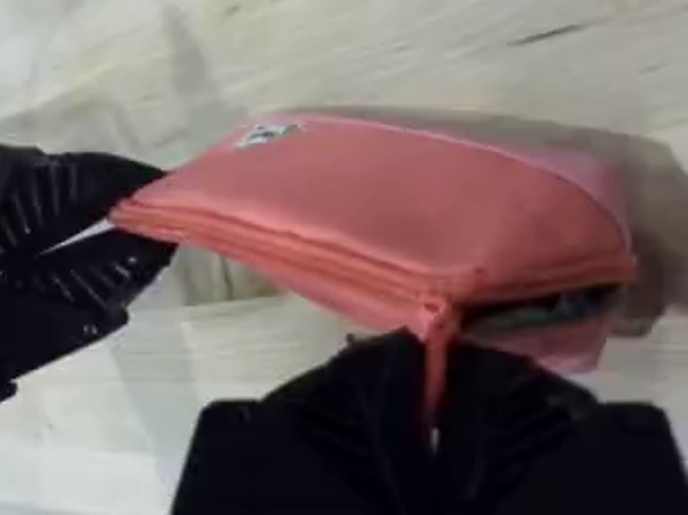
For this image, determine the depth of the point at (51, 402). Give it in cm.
Approx. 60.4 centimetres
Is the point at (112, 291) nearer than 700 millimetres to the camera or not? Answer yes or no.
Yes
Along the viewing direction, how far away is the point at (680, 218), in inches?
Approx. 11.8 inches
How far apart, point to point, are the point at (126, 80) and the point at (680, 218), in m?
Approx. 0.324 metres
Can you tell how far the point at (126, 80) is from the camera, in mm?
Approx. 491 millimetres
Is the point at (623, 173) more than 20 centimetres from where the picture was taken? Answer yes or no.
Yes
